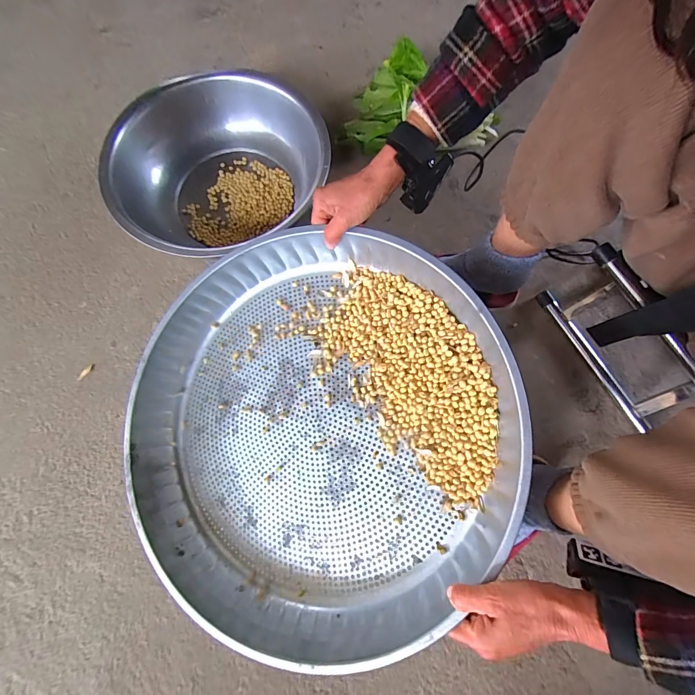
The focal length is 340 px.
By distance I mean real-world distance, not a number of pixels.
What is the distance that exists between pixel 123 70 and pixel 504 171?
2.665 feet

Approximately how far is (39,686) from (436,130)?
0.83 metres

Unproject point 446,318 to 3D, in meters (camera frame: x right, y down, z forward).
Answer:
(0.122, -0.035, 0.425)

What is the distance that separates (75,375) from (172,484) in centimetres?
25.1

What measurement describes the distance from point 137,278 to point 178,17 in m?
0.62

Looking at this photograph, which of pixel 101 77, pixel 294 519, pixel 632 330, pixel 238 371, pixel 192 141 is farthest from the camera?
pixel 101 77

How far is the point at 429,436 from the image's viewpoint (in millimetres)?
419

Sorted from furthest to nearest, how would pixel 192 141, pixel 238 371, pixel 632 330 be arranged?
pixel 192 141
pixel 238 371
pixel 632 330

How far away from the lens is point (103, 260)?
2.005 feet

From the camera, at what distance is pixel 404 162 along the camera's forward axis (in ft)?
1.23

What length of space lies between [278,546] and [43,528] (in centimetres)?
34.8

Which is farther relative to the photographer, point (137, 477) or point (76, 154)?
point (76, 154)

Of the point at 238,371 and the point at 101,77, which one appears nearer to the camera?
the point at 238,371

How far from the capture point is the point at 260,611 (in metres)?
0.41

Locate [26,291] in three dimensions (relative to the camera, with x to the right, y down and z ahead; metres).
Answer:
(-0.549, -0.097, 0.590)

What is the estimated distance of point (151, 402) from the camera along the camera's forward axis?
0.49 metres

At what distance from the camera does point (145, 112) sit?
0.58 metres

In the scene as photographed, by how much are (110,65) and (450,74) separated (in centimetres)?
79.0

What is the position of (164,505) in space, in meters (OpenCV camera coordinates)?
(-0.250, 0.216, 0.473)

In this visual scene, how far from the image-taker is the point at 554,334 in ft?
1.89

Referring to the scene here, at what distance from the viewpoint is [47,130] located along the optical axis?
678mm

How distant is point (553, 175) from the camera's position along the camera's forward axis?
25.7 cm

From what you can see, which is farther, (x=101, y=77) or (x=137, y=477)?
(x=101, y=77)
